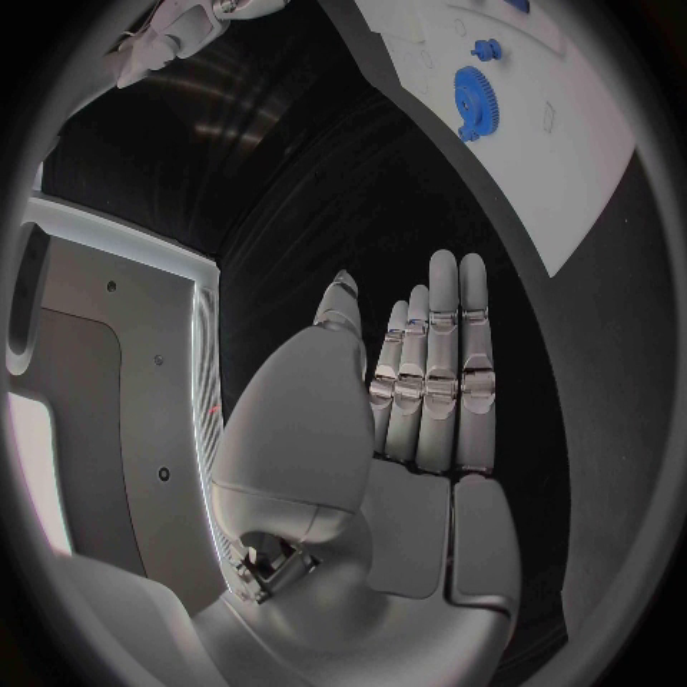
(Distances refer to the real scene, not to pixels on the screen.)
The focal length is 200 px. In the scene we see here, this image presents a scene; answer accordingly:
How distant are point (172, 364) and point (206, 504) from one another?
2.729 feet

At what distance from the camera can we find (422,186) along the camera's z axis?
1.727ft

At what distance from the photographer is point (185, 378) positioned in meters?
1.100

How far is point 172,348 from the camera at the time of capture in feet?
3.470

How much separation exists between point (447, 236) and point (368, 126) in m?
0.611

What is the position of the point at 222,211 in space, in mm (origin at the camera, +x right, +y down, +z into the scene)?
(-884, -764, 1112)

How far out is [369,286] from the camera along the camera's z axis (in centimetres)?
61.1

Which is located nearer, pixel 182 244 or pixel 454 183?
pixel 454 183

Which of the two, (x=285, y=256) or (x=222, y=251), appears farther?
(x=222, y=251)

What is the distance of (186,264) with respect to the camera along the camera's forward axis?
119.3 cm

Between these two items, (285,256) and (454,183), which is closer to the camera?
(454,183)

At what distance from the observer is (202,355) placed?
1.218m

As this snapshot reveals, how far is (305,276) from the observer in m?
0.790

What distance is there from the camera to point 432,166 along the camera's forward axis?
20.01 inches

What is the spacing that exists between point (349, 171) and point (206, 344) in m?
1.326

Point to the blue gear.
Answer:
(474, 96)

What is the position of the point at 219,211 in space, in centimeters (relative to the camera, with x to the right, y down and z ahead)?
(-90.3, -76.3, 110.2)

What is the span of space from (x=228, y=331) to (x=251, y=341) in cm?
36.4
